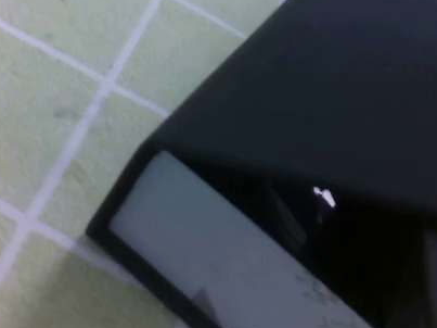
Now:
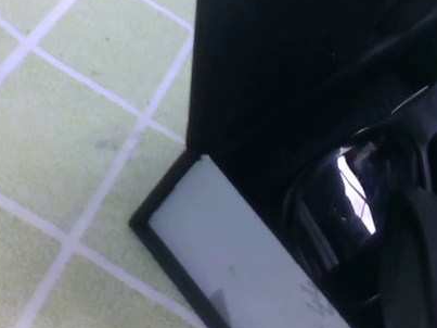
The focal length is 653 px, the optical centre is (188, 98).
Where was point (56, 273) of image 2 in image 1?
[12, 255]
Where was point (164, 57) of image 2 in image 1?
[127, 17]
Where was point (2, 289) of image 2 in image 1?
out of view
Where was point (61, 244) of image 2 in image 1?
[16, 224]
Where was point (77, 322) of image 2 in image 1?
[37, 308]
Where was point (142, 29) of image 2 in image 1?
out of view
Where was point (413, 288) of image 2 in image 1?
on the gripper
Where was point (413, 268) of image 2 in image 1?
on the gripper
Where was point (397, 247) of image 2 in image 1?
on the gripper
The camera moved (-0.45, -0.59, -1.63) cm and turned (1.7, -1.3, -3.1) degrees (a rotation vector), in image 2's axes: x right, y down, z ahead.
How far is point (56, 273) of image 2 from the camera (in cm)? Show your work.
Match in image 1: (12, 255)
Lens distortion: small
Corrected for the turn = (12, 255) rotated by (-1.7, 1.3, 3.1) degrees = (18, 265)
Shift in x = 18 - 56 = -38 px
Pixels from centre = 18 - 188 = -170 px
Depth = (focal length × move right - pixels from centre × move ahead) / shift = (653 × (-0.45) - (-170) × (-1.63)) / (-38) = (-293.85 - 277.1) / (-38) = -570.95 / (-38) = 15.0 cm
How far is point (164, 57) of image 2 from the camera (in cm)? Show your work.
Match in image 1: (127, 17)
Lens distortion: small
Corrected for the turn = (127, 17) rotated by (-1.7, 1.3, 3.1) degrees = (146, 34)
Shift in y = 34 - 57 = -23 px
Pixels from centre = 34 - 98 = -64 px
Depth = (focal length × move down - pixels from centre × move ahead) / shift = (653 × (-0.59) - (-64) × (-1.63)) / (-23) = (-385.27 - 104.32) / (-23) = -489.59 / (-23) = 21.3 cm
